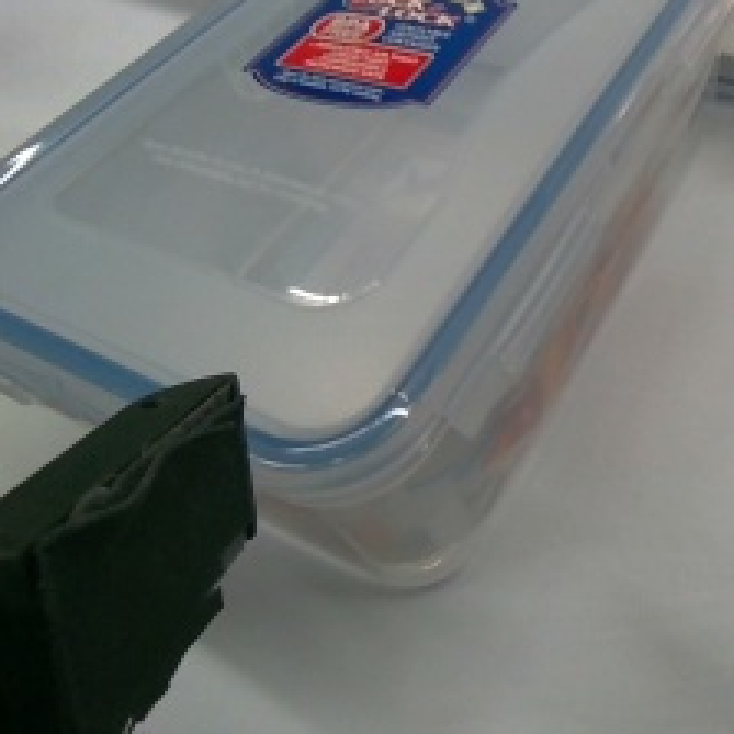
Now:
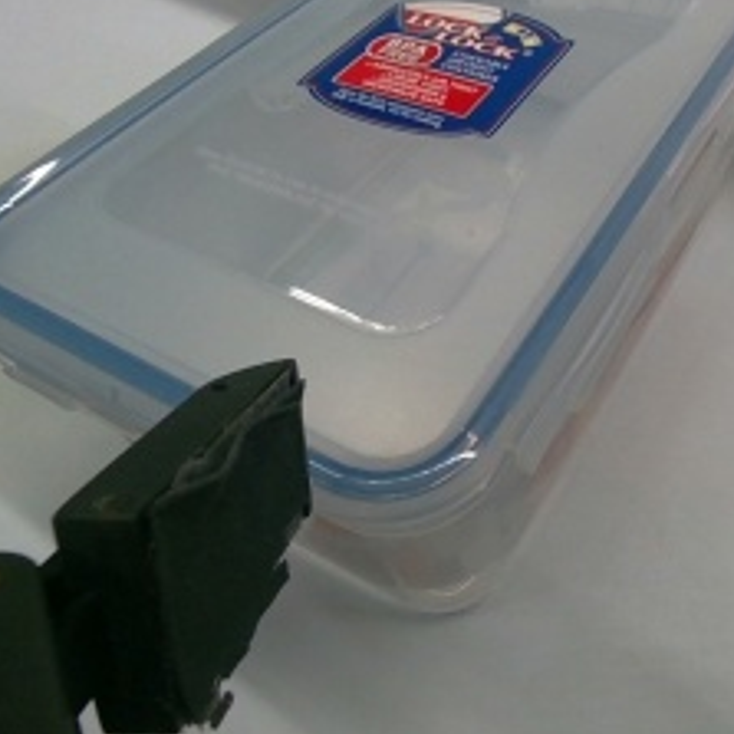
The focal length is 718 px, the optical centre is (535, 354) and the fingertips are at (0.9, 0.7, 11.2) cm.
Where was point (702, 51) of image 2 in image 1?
[650, 1]
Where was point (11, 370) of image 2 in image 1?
out of view
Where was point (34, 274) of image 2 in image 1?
out of view
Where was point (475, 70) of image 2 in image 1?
[416, 41]
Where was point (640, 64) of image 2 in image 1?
[584, 20]
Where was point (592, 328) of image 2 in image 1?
[530, 285]
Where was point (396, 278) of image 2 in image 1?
[337, 251]
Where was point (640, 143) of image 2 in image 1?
[582, 98]
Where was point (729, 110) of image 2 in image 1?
[677, 59]
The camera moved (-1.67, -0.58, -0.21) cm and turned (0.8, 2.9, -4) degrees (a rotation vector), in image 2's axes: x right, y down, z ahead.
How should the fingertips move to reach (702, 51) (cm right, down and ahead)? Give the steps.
Match in image 1: (650, 1)
Lens distortion: small
Corrected for the turn = (650, 1) rotated by (-0.8, -2.9, 4) degrees = (636, 23)
Disparity in x = 636 - 702 = -66 px
Pixels from centre = 636 - 535 = 101 px
Depth = (focal length * move right - pixels from centre * move ahead) / disparity = (718 * (-1.67) - 101 * (-0.21)) / (-66) = (-1199.06 - (-21.21)) / (-66) = -1177.85 / (-66) = 17.8 cm
Right of the camera = (x - centre x) * depth / focal length = (702 - 535) * 17.8 / 718 = 4.1 cm
Down from the camera = (y - centre y) * depth / focal length = (51 - 354) * 17.8 / 718 = -7.5 cm
From the fingertips = (right, down, depth) - fingertips = (4.1, -7.5, 17.8) - (0.9, 0.7, 11.2) = (3.2, -8.2, 6.6) cm
Is that point where the fingertips would close? no
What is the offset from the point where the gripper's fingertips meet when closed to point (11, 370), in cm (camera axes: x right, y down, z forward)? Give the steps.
Match in image 1: out of view, so can't triangulate
Depth ≈ 13.1 cm
Right of the camera = (x - centre x) * depth / focal length = (11 - 535) * 13.1 / 718 = -9.6 cm
Down from the camera = (y - centre y) * depth / focal length = (370 - 354) * 13.1 / 718 = 0.3 cm
From the fingertips = (right, down, depth) - fingertips = (-9.6, 0.3, 13.1) - (0.9, 0.7, 11.2) = (-10.5, -0.4, 1.9) cm
Is that point where the fingertips would close? no
